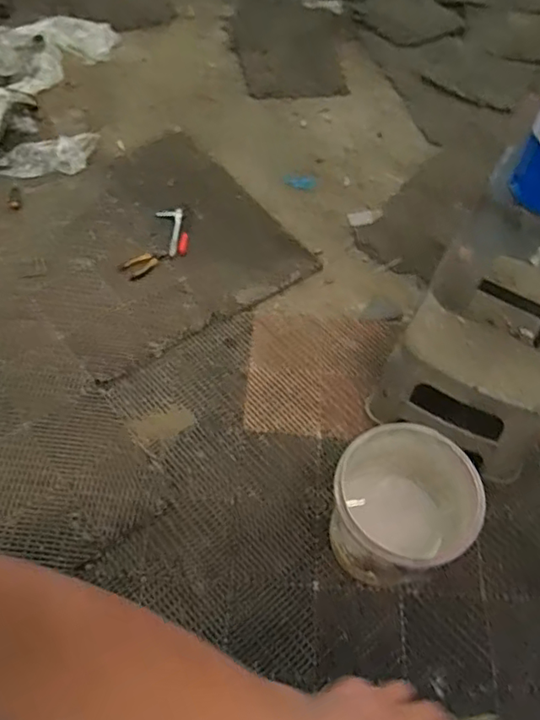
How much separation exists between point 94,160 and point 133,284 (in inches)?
22.26

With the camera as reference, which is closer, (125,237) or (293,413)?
(293,413)

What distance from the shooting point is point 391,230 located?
76.63 inches

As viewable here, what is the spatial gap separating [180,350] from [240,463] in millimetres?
381

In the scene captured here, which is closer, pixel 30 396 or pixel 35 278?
pixel 30 396

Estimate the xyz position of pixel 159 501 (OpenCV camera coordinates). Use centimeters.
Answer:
(-26.9, 34.8, 137.2)

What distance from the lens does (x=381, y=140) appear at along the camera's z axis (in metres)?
2.27

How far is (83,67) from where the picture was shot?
7.804 ft

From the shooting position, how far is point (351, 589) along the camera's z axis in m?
1.29

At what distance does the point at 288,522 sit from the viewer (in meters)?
1.38

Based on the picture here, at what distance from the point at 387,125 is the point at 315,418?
53.21 inches

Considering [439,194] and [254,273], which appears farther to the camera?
[439,194]

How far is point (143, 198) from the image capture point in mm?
1965

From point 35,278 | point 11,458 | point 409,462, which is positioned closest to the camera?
point 409,462

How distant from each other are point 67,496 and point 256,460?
0.47 meters

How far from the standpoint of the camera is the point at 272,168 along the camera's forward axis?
2.30 meters

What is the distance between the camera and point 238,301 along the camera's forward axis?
1.77m

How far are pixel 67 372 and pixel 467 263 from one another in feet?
3.46

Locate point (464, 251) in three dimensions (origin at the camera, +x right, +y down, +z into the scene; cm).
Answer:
(43.3, -23.6, 129.0)

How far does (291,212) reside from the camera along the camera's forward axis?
80.02 inches

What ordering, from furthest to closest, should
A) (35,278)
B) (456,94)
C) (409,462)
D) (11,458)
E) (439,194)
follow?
(456,94), (439,194), (35,278), (11,458), (409,462)

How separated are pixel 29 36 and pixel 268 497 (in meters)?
2.09

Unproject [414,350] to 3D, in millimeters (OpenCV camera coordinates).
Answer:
(337, -17, 1325)
